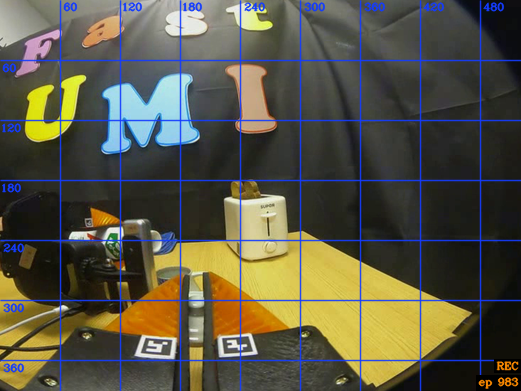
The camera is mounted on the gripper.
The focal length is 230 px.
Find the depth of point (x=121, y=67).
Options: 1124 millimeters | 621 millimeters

621 millimeters

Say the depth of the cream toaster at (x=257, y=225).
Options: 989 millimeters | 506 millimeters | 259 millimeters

506 millimeters

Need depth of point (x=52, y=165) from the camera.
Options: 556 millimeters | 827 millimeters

556 millimeters

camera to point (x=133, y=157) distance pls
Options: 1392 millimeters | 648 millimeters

648 millimeters

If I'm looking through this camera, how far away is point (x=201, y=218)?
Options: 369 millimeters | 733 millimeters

733 millimeters

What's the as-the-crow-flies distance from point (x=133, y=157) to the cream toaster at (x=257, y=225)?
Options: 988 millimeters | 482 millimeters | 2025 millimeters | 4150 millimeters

482 millimeters

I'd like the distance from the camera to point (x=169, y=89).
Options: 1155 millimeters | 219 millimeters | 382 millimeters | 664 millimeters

664 millimeters

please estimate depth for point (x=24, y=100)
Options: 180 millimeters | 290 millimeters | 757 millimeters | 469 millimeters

469 millimeters

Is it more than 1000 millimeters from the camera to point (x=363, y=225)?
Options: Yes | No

No

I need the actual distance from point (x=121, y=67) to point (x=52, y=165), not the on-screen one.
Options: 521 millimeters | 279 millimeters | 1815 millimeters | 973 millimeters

521 millimeters

